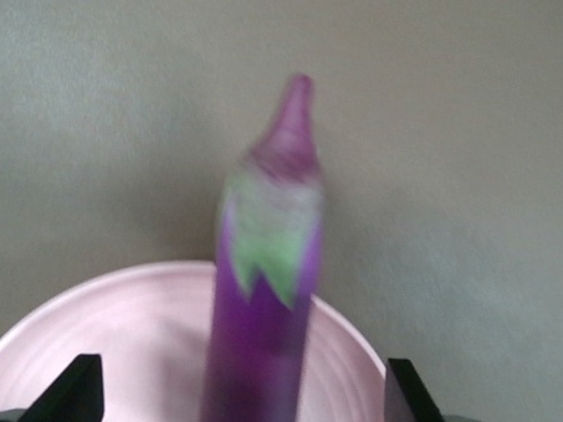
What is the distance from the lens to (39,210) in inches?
8.08

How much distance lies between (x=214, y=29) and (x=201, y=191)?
0.07 m

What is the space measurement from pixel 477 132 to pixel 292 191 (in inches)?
5.02

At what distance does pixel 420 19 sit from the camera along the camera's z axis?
0.23 meters

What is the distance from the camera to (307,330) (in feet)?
0.59

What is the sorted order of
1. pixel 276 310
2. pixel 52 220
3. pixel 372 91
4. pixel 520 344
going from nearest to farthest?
pixel 276 310 → pixel 52 220 → pixel 372 91 → pixel 520 344

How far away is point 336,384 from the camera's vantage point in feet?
0.73

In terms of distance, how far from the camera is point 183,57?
0.21 m

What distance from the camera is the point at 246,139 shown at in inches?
8.60

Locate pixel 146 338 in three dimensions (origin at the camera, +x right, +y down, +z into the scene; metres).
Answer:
(-0.059, 0.055, 0.209)

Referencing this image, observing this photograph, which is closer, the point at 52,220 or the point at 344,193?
the point at 52,220

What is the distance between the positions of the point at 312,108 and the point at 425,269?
0.10 meters

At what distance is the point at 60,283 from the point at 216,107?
104 mm

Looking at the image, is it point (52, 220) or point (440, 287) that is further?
point (440, 287)

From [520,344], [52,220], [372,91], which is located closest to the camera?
[52,220]

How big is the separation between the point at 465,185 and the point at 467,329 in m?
0.07

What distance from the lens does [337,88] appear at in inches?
8.80

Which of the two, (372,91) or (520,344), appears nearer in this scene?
(372,91)

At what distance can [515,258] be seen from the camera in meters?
0.25

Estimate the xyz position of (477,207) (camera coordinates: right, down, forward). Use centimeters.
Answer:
(9.8, -0.2, 24.2)

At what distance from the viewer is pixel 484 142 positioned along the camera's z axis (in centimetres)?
23.9

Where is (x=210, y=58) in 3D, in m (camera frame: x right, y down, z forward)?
(-0.031, -0.068, 0.212)
